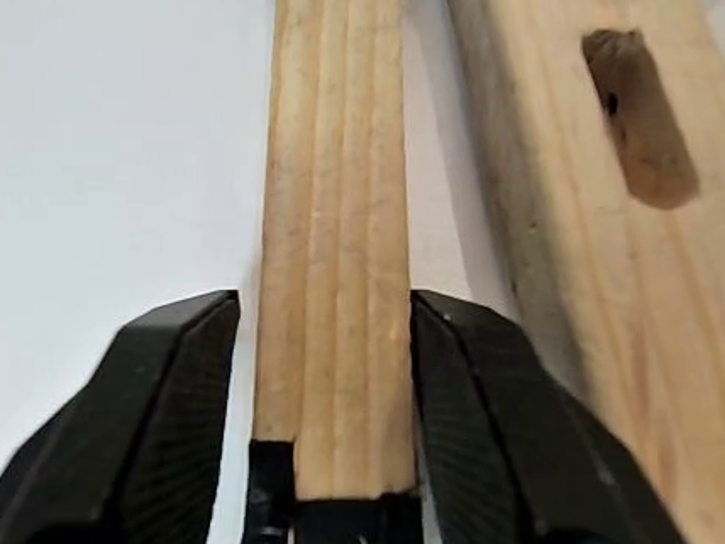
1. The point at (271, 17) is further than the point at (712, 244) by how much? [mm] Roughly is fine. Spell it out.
Forty-six millimetres
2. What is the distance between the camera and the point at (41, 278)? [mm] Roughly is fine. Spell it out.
One hundred seven millimetres
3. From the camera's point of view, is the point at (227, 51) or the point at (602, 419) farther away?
The point at (227, 51)
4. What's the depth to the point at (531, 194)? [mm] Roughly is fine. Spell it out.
Eighty-nine millimetres
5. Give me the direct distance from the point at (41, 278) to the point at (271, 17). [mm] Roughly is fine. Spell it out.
Eighty-three millimetres
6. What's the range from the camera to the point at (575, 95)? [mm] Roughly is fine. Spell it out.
Eighty-nine millimetres
